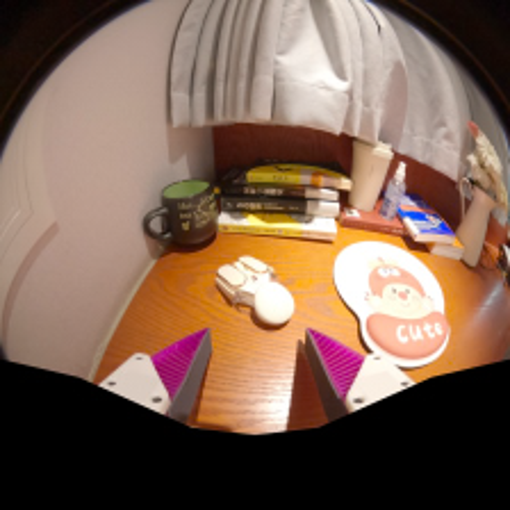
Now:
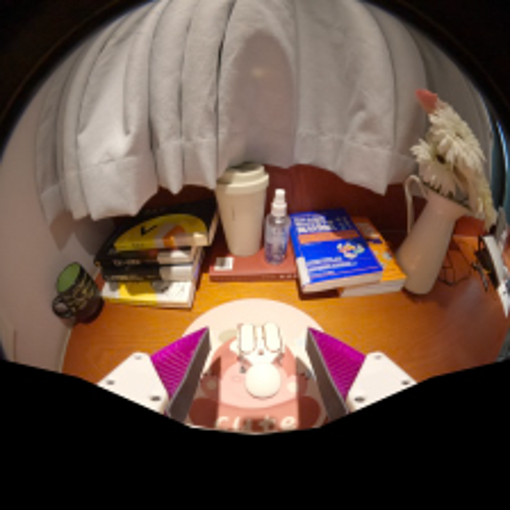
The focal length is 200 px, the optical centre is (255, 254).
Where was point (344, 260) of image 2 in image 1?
[433, 225]
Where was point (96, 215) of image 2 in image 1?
[298, 120]
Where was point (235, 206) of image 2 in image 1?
[375, 164]
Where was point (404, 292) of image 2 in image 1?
[461, 262]
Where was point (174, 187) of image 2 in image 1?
[356, 132]
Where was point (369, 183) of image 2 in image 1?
[449, 172]
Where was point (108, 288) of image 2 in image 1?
[226, 216]
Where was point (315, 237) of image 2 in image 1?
[410, 208]
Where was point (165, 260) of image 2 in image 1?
[313, 194]
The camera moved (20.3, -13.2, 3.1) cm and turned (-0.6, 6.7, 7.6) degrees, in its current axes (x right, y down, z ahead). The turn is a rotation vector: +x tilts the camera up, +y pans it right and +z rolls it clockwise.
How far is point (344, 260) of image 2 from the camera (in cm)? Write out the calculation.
In image 1: (433, 225)
Lens distortion: too large to triangulate
Depth ≈ 32.1 cm
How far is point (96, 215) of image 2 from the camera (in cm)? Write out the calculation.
In image 1: (298, 120)
Lens distortion: too large to triangulate
Depth ≈ 18.3 cm
